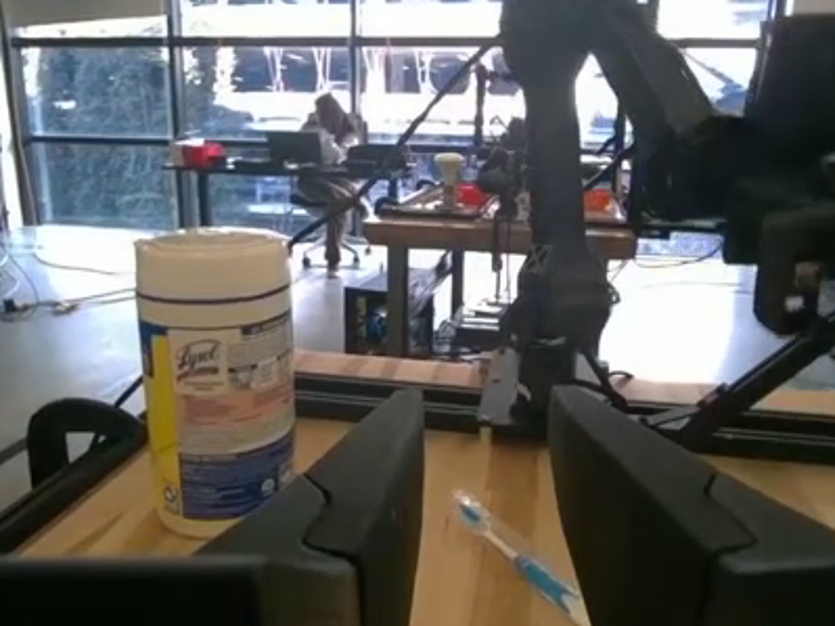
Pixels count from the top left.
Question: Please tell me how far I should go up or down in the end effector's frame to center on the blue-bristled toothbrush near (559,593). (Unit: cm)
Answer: 27.7 cm down.

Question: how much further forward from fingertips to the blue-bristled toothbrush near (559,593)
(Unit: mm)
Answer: 243 mm.

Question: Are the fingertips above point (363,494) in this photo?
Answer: Yes.

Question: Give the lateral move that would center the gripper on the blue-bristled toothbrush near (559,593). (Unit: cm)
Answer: 7.1 cm to the right.

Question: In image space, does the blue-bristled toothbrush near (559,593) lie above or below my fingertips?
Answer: Below.

